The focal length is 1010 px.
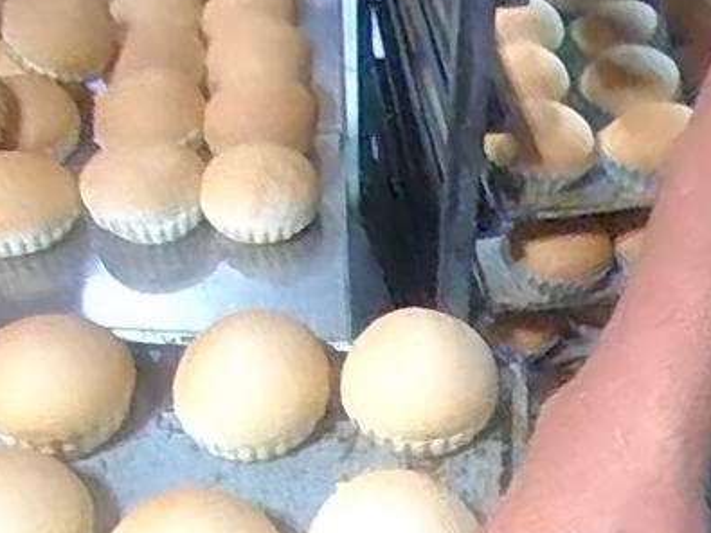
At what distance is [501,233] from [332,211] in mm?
153

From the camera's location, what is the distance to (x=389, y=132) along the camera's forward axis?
1454 mm

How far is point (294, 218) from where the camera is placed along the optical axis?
72.7cm

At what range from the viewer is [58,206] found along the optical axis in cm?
75.7

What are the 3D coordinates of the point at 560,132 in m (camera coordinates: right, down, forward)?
(0.178, -0.116, 0.875)

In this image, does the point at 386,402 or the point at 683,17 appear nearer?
the point at 386,402

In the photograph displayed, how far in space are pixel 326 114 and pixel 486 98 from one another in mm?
194

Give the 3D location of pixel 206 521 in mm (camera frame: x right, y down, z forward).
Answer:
(-75, 127, 503)

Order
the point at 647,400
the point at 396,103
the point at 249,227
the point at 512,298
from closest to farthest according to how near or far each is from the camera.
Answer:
the point at 647,400, the point at 249,227, the point at 512,298, the point at 396,103

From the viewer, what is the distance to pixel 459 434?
1.825 feet

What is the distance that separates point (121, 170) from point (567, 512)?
1.929 ft

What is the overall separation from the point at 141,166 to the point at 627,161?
400 millimetres

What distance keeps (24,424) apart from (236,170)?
0.25 meters

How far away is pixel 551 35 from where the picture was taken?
0.98m

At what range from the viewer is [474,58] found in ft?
2.32

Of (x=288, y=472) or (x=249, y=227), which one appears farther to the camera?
(x=249, y=227)

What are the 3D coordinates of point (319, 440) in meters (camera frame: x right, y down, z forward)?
(-0.021, 0.101, 0.585)

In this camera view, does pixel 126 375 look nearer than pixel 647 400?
No

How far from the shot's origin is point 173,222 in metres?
0.74

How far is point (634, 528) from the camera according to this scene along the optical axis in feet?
0.80

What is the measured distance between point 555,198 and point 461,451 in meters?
0.34

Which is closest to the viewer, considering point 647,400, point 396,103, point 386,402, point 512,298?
point 647,400

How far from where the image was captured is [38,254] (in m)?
0.74
